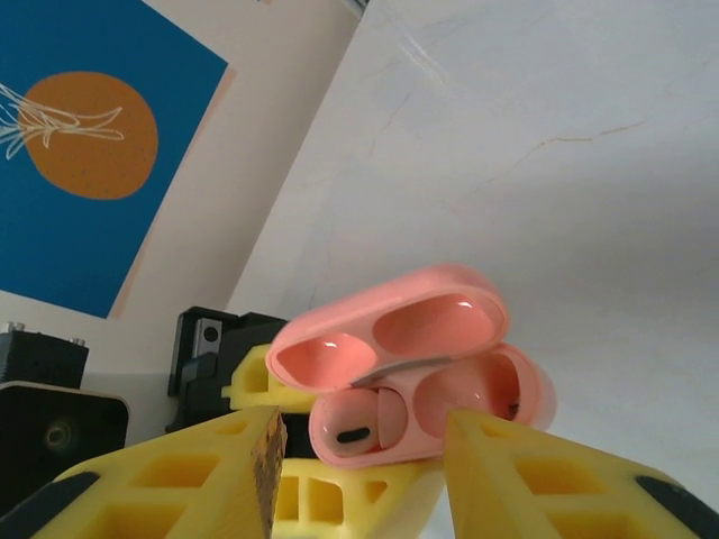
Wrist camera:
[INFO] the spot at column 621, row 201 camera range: 28.8 cm
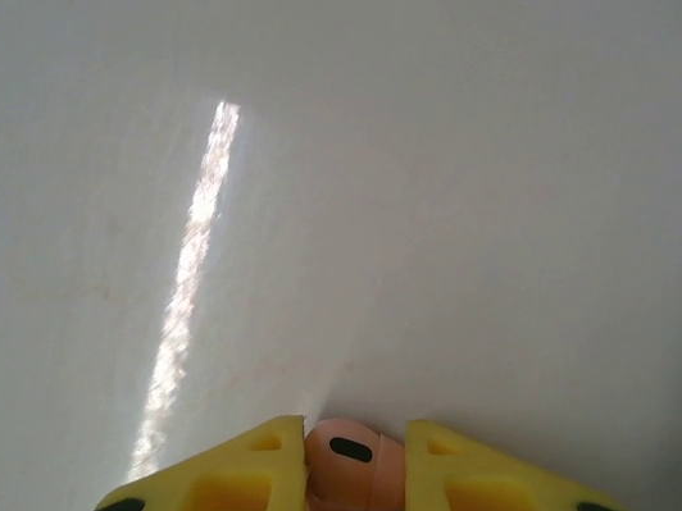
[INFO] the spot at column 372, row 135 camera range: 10.0 cm
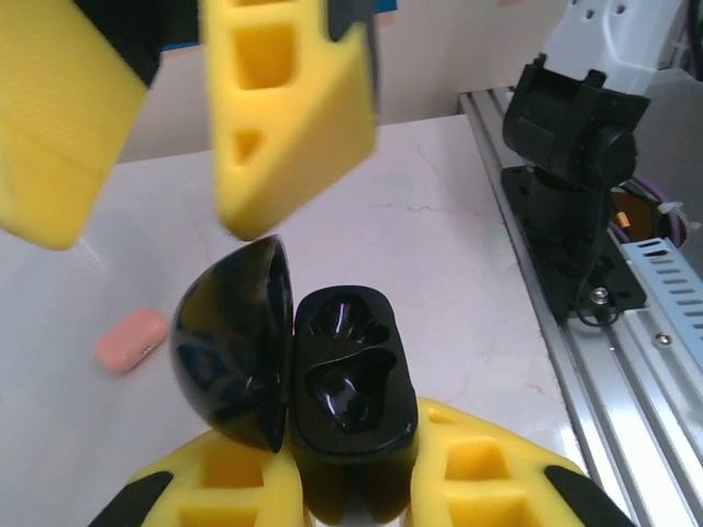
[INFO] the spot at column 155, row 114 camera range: 66.0 cm
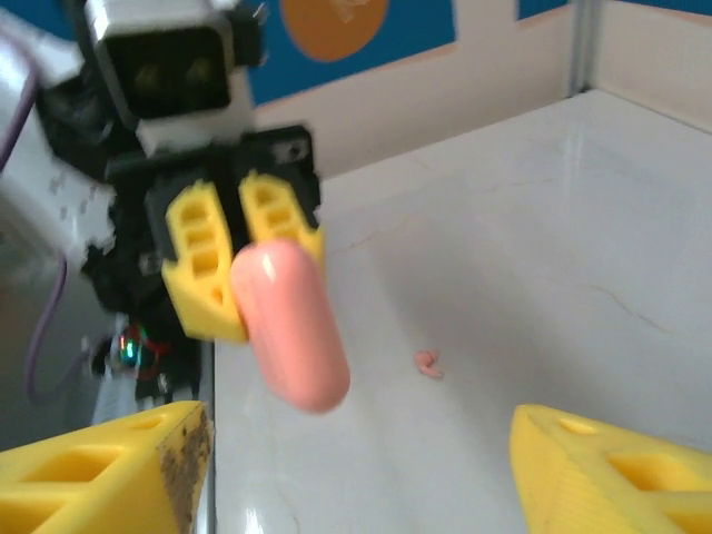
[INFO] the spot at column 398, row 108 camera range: 76.6 cm
